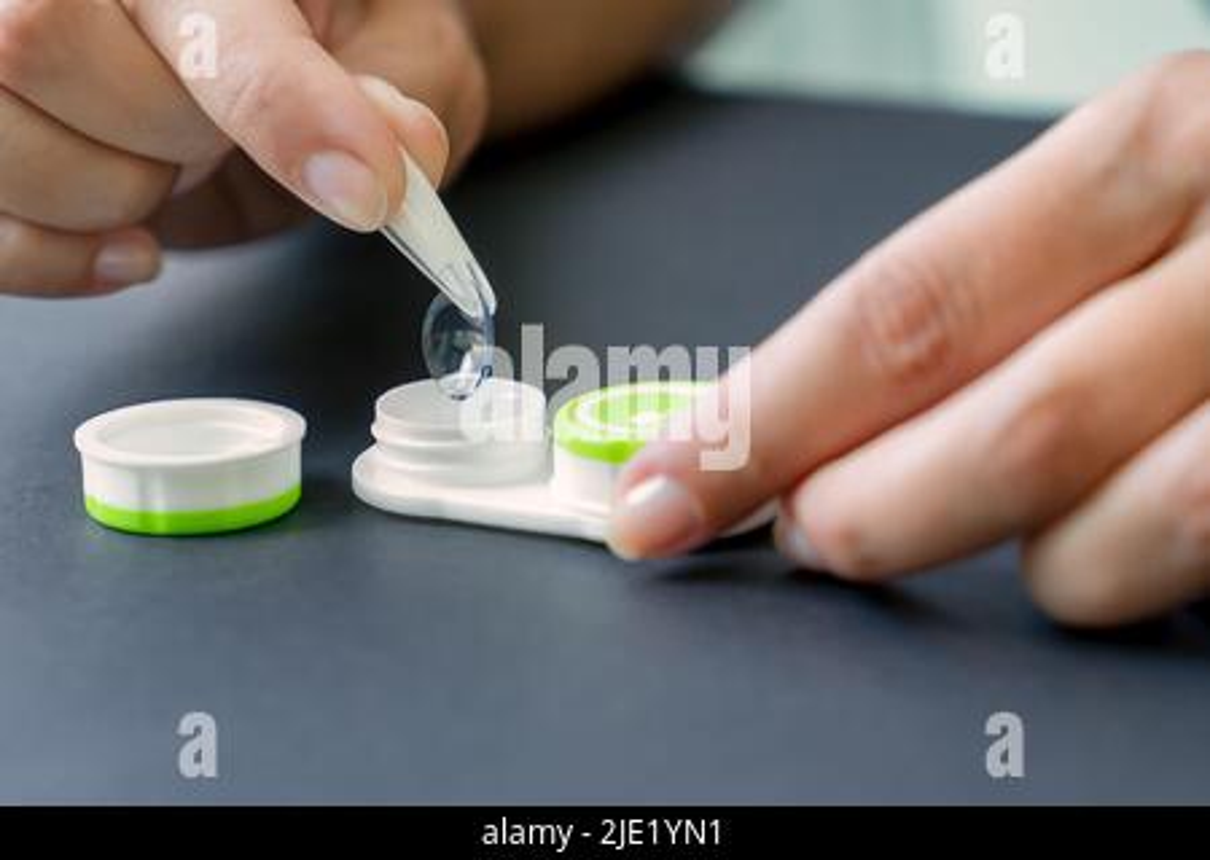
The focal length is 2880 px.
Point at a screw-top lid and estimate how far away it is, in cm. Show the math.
Position in the image: (192, 466)
Edges: (84, 471), (299, 458)
Apparent size = √((299 - 84)² + (471 - 458)²) = 215 px
Actual size ≈ 2.8 cm
Distance from the camera = focal length × actual size / apparent size = 2880 × 2.8 / 215 = 37.5 cm
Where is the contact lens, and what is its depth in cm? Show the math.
Position in the image: (458, 348)
Edges: (445, 296), (469, 396)
Apparent size = √((469 - 445)² + (396 - 296)²) = 103 px
Actual size ≈ 1.4 cm
Distance from the camera = focal length × actual size / apparent size = 2880 × 1.4 / 103 = 39.1 cm
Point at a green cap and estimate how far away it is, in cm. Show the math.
Position in the image: (619, 420)
Edges: (555, 442), (700, 388)
Apparent size = √((700 - 555)² + (442 - 388)²) = 155 px
Actual size ≈ 2.0 cm
Distance from the camera = focal length × actual size / apparent size = 2880 × 2.0 / 155 = 37.2 cm
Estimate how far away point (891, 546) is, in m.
0.345
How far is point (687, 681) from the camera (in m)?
0.327
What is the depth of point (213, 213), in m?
0.503
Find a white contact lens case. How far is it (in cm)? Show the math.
Position in the image: (509, 455)
Edges: (353, 466), (767, 514)
Apparent size = √((767 - 353)² + (514 - 466)²) = 417 px
Actual size ≈ 5.5 cm
Distance from the camera = focal length × actual size / apparent size = 2880 × 5.5 / 417 = 38.0 cm
